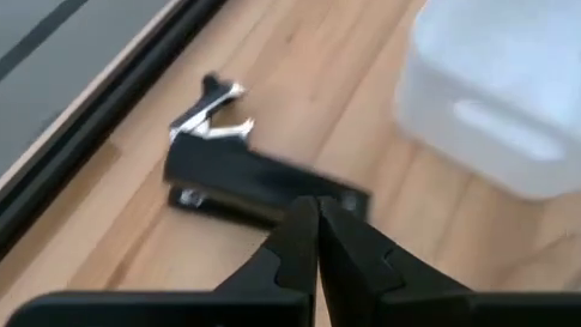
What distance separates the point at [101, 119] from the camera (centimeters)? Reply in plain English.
About 25.5 cm from the camera.
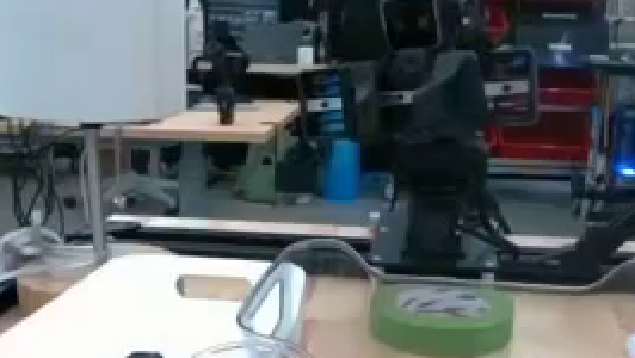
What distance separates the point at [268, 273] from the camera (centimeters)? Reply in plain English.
About 47.6 cm from the camera.
